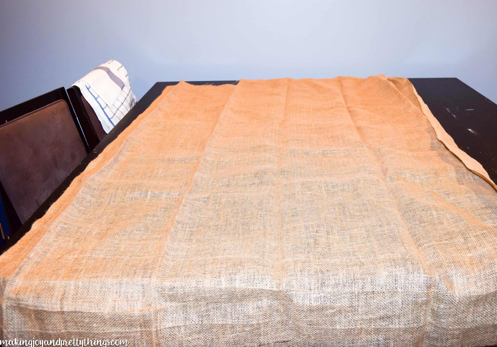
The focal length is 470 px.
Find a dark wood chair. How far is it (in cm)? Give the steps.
Location: (86, 117)
Edges: (72, 86), (98, 144)
Size in the image = √((98 − 72)² + (144 − 86)²) = 64 px
True size ≈ 26.9 cm
Distance = focal length × true size / size in the image = 470 × 26.9 / 64 = 197.5 cm
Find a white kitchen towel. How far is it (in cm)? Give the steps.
Location: (108, 92)
Edges: (102, 64), (115, 125)
Size in the image = √((115 − 102)² + (125 − 64)²) = 62 px
True size ≈ 28.1 cm
Distance = focal length × true size / size in the image = 470 × 28.1 / 62 = 213.0 cm
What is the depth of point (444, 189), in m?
1.363
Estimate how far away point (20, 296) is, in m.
1.142
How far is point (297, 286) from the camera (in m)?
1.143
